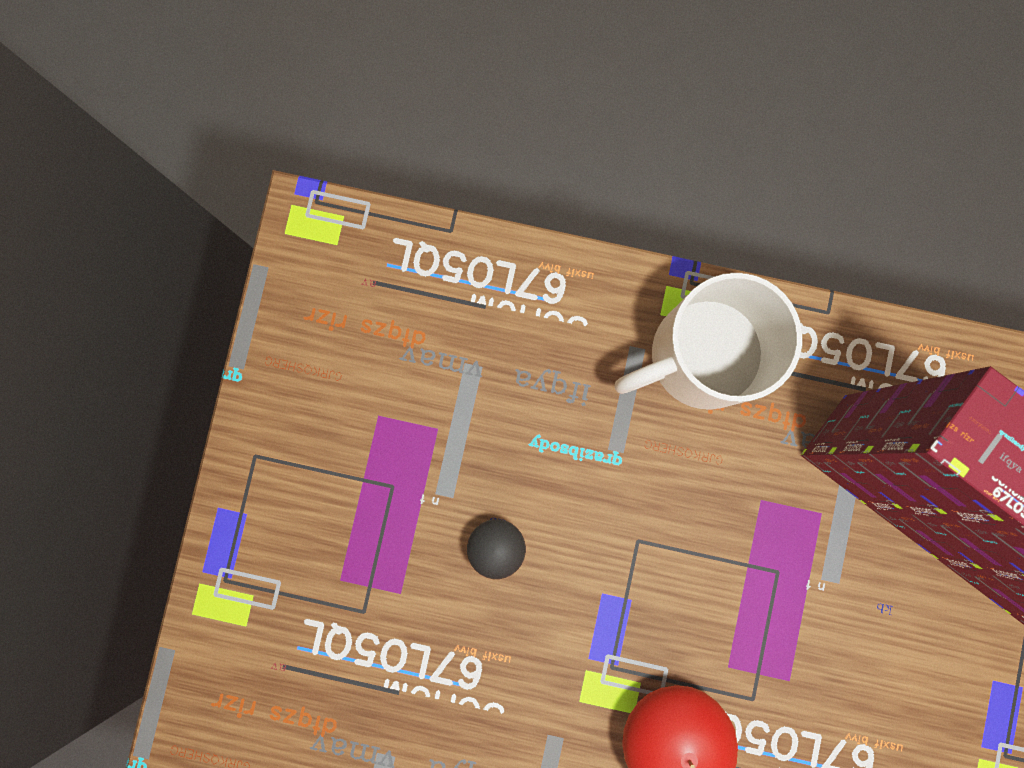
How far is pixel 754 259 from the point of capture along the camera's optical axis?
1410 millimetres

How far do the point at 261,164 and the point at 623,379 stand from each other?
0.995 metres

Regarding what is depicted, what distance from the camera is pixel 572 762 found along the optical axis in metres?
0.643

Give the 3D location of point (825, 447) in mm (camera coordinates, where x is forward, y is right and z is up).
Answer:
(617, 205, -41)

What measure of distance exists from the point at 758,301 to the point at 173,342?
1.906 ft

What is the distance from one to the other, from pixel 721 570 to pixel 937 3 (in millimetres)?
1174

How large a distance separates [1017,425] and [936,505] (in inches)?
3.46

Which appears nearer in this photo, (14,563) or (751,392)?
(751,392)

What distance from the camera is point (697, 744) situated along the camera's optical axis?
0.579 m

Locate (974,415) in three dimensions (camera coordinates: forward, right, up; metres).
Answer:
(0.457, 0.223, -0.015)

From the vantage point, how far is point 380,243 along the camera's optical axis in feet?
2.208

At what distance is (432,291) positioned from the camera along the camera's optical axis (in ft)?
2.198

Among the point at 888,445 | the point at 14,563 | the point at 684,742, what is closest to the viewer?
the point at 888,445

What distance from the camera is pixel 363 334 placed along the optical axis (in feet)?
2.191

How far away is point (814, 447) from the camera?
64.0 centimetres

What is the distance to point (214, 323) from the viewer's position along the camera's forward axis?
1028mm

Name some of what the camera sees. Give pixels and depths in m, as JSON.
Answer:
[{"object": "ball", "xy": [496, 549], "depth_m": 0.616}]

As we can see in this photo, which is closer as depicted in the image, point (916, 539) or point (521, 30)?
point (916, 539)
